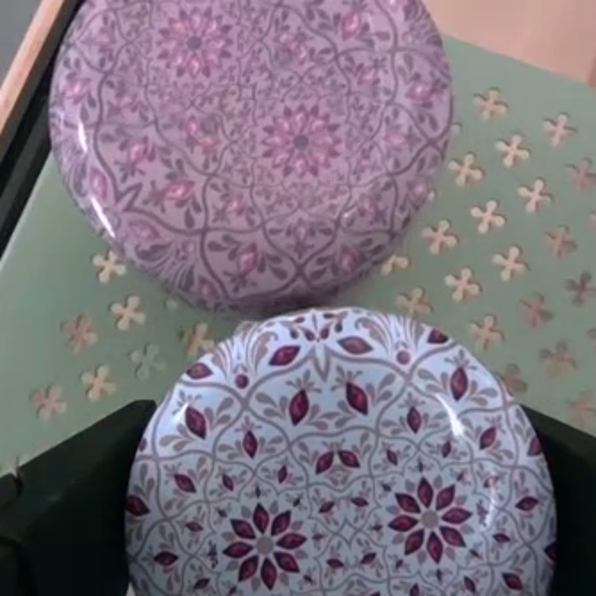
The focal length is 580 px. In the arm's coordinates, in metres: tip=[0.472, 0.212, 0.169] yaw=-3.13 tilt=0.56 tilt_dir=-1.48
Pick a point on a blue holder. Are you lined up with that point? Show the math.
Blue holder: pixel (341, 473)
Going straight down, the gripper lands at: (330, 428)
Error right in the image: about 0.001 m
Error up in the image: about -0.007 m
Image right, in the arm's axes = (cos(yaw), sin(yaw)) = (cos(-3.13), sin(-3.13)) = (-1.000, -0.012)
Image up, in the arm's axes = (-sin(yaw), cos(yaw)) = (0.012, -1.000)
Move = error right * image right + error up * image up = 0.001 * (-1.000, -0.012) + (-0.007) * (0.012, -1.000) = (-0.001, 0.007) m
Target = tip + move = (0.472, 0.212) + (-0.001, 0.007) = (0.471, 0.219) m
Distance to move = sqrt((-0.001)^2 + 0.007^2) = 0.007 m
Lined up (within 0.02 m)? 0.007 < 0.02, so yes
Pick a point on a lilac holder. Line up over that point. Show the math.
Lilac holder: pixel (252, 143)
Going straight down, the gripper lands at: (330, 428)
Error right in the image: about -0.012 m
Error up in the image: about 0.038 m
Image right, in the arm's axes = (cos(yaw), sin(yaw)) = (cos(-3.13), sin(-3.13)) = (-1.000, -0.012)
Image up, in the arm's axes = (-sin(yaw), cos(yaw)) = (0.012, -1.000)
Move = error right * image right + error up * image up = -0.012 * (-1.000, -0.012) + 0.038 * (0.012, -1.000) = (0.012, -0.038) m
Target = tip + move = (0.472, 0.212) + (0.012, -0.038) = (0.484, 0.174) m
Distance to move = sqrt(0.012^2 + (-0.038)^2) = 0.040 m
Lined up to begin with (within 0.02 m)? 0.040 >= 0.02, so no
